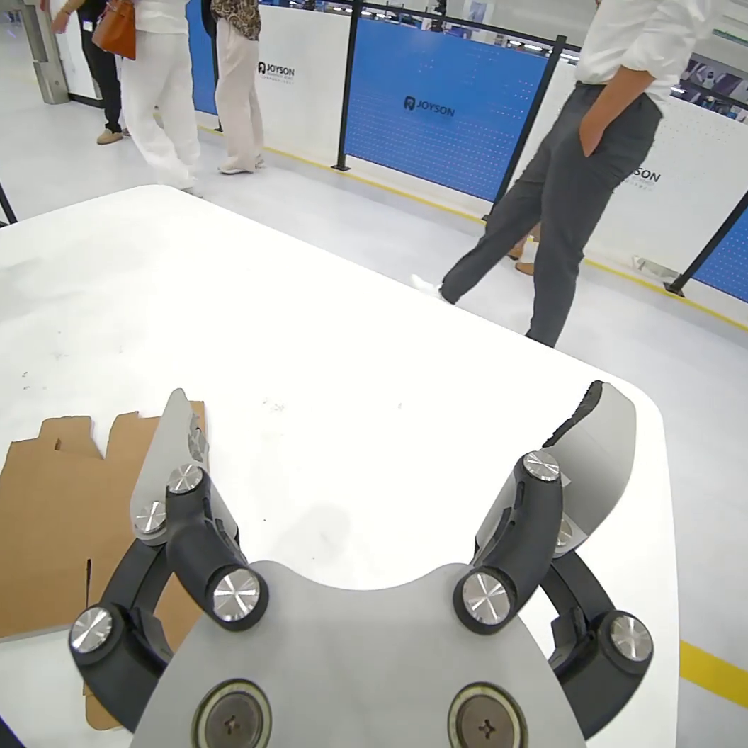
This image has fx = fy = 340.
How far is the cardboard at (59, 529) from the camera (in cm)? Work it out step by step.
Real size ≈ 16.7 cm
Endpoints: (36, 631), (86, 417)
Size in the image = √((86 - 36)² + (631 - 417)²) = 220 px
Depth = focal length × real size / size in the image = 340 × 16.7 / 220 = 25.8 cm
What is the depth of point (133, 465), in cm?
28.3
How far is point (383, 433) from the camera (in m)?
0.344
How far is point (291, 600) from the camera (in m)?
0.059
